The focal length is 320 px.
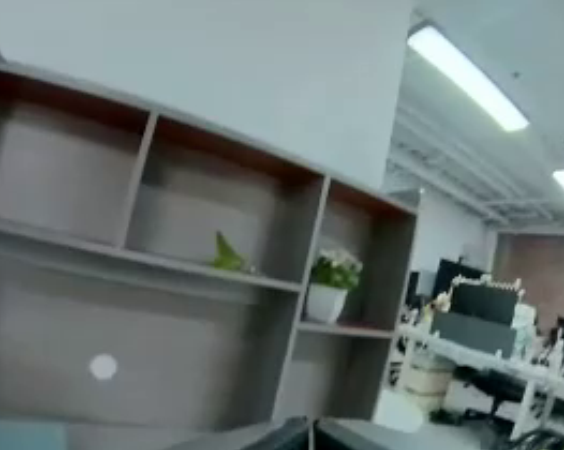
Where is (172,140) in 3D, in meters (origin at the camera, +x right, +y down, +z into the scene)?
(-0.201, -0.157, 0.579)

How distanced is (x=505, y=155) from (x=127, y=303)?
400.0 cm

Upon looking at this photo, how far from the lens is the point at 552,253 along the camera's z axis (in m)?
3.987

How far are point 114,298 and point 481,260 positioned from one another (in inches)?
223.00

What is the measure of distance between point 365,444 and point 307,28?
0.856 m

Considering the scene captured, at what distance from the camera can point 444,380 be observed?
2.591 meters

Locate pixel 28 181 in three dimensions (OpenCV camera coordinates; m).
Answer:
(-0.440, -0.085, 0.492)

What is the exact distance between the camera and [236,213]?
653 millimetres

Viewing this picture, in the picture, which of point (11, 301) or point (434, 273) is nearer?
point (11, 301)

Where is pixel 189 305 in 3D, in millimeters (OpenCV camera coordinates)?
(-181, 155, 607)

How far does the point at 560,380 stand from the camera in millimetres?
1454

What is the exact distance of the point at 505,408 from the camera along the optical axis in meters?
2.244

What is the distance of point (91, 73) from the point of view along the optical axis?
0.542m

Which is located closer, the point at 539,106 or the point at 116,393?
the point at 116,393

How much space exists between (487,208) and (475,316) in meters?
2.744

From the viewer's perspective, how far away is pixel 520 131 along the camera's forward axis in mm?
2637

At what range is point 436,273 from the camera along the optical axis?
419.8 centimetres

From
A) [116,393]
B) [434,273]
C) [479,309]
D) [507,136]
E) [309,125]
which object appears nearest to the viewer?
[116,393]

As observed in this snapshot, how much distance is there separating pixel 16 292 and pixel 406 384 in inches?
121.06

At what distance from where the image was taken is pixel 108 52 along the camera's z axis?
554mm

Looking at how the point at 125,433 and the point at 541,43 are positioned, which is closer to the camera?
the point at 125,433

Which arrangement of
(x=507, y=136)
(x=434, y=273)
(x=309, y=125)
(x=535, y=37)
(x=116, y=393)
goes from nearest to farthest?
1. (x=116, y=393)
2. (x=309, y=125)
3. (x=535, y=37)
4. (x=507, y=136)
5. (x=434, y=273)

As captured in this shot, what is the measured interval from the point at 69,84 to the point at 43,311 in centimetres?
38.0
